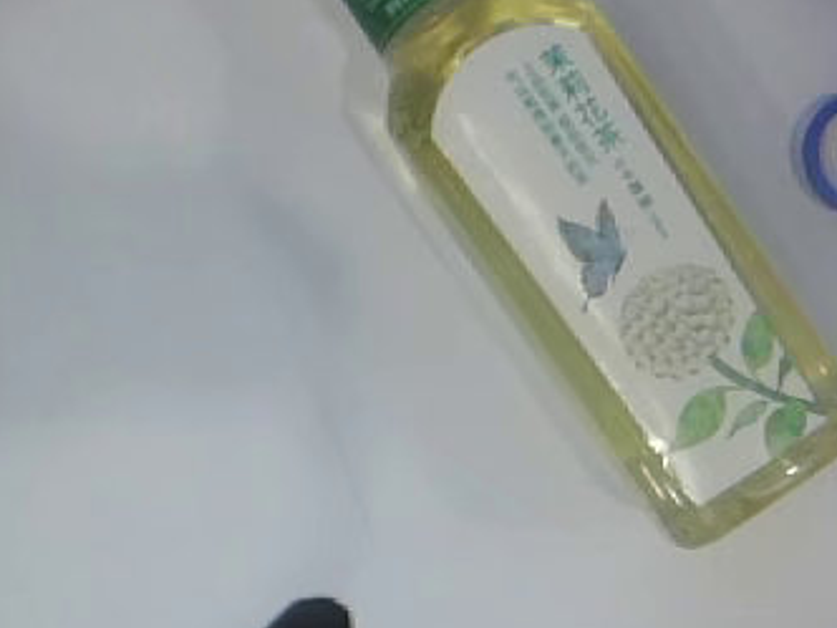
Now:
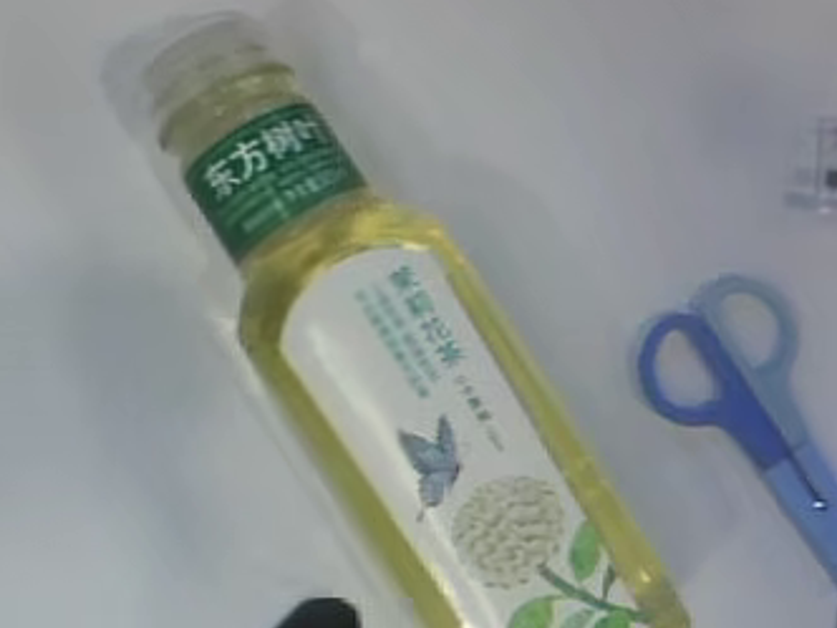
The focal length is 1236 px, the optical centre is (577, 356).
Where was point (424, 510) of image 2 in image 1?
[588, 301]
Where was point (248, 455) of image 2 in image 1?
[400, 259]
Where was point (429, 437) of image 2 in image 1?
[590, 225]
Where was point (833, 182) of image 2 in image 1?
out of view
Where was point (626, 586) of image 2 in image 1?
[802, 377]
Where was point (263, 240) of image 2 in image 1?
[406, 23]
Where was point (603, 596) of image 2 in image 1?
[778, 387]
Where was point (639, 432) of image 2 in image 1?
[803, 226]
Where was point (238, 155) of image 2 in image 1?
out of view
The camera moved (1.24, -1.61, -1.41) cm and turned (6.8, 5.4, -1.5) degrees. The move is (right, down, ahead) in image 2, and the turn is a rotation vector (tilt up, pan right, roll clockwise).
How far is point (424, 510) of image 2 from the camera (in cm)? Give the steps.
Match in image 1: (588, 301)
Lens distortion: small
Without the rotation = (588, 301) rotated by (-6.8, -5.4, 1.5) degrees = (471, 447)
Disparity in y = 447 - 510 = -63 px
Pixels from centre = 447 - 356 = 91 px
Depth = (focal length × move down - pixels from centre × move ahead) / disparity = (1236 × (-1.61) - 91 × (-1.41)) / (-63) = (-1989.96 - (-128.31)) / (-63) = -1861.65 / (-63) = 29.6 cm
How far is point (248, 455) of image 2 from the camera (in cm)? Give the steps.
Match in image 1: (400, 259)
Lens distortion: small
Without the rotation = (400, 259) rotated by (-6.8, -5.4, 1.5) degrees = (280, 399)
Disparity in y = 399 - 455 = -56 px
Pixels from centre = 399 - 356 = 43 px
Depth = (focal length × move down - pixels from centre × move ahead) / disparity = (1236 × (-1.61) - 43 × (-1.41)) / (-56) = (-1989.96 - (-60.63)) / (-56) = -1929.33 / (-56) = 34.5 cm
